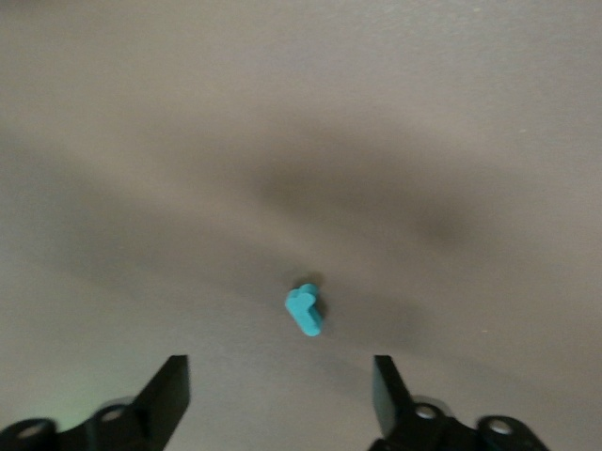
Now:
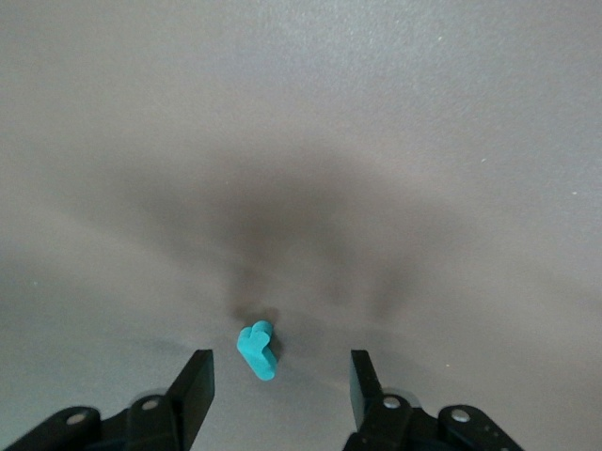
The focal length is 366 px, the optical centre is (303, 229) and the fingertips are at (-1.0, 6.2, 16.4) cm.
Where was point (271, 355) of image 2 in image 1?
[316, 314]
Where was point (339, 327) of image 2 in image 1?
[383, 293]
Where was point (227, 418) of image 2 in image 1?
[279, 367]
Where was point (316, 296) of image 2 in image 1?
[359, 263]
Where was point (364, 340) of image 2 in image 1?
[406, 306]
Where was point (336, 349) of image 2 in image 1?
[378, 313]
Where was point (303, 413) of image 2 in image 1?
[347, 368]
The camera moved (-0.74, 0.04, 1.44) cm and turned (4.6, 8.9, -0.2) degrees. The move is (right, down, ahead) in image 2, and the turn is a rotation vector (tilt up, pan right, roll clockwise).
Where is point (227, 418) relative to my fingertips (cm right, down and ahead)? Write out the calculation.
In image 1: (279, 367)
Lens distortion: small, but the shift is too small to rely on once the turn is undone
Depth: about 18.5 cm
Right of the camera: about -3.9 cm
Down from the camera: about 9.7 cm
Offset = (right, down, depth) - fingertips = (-3.9, 9.7, 18.5) - (-1.0, 6.2, 16.4) = (-2.9, 3.5, 2.1) cm
Between the fingers? no
